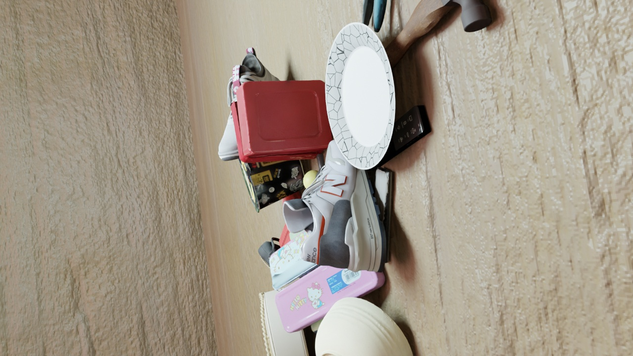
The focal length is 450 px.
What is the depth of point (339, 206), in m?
0.610
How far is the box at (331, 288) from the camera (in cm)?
74.0
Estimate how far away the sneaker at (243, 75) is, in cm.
88.1
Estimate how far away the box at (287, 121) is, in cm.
79.2
